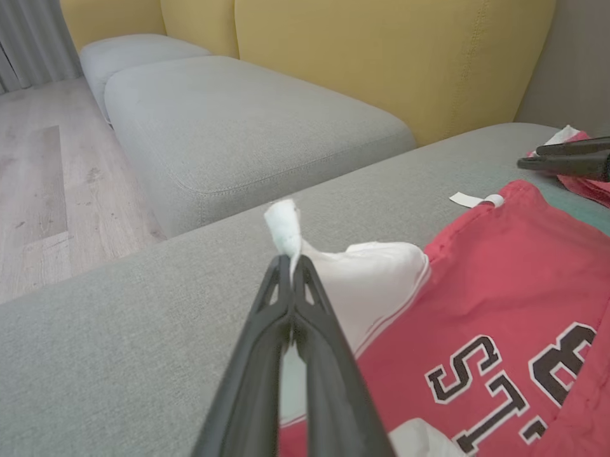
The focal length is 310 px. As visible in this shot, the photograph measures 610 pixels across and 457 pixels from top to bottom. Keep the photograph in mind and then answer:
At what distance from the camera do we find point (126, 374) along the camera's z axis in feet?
0.72

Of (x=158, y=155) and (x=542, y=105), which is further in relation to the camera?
(x=542, y=105)

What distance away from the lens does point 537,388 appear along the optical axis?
8.18 inches

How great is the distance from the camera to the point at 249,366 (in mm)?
63

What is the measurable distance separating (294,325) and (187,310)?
0.710 feet

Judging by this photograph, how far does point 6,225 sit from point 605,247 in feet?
4.88

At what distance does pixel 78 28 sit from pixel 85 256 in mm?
2000

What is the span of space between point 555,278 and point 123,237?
1026 millimetres

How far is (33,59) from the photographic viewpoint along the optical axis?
97.30 inches

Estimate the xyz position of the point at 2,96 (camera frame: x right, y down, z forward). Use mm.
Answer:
(-2436, -1070, 2318)

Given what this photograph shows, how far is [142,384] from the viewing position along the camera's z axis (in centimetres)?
21.2

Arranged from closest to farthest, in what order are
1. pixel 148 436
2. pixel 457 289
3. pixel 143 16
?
pixel 148 436 → pixel 457 289 → pixel 143 16

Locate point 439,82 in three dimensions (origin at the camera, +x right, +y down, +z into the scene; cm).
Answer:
(29.2, -31.9, 69.3)

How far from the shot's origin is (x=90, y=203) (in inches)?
42.63

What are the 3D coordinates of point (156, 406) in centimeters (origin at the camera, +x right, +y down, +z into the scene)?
(-10.2, 12.3, 20.0)

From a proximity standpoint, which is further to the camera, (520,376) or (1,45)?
(1,45)

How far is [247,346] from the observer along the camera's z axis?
0.222ft

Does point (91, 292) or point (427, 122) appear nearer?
point (91, 292)

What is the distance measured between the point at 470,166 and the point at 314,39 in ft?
2.44

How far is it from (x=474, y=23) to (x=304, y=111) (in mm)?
368

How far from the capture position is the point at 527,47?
0.70 m

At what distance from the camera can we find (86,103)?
204.5 cm

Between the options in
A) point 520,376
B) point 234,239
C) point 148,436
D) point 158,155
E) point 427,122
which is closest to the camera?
point 148,436
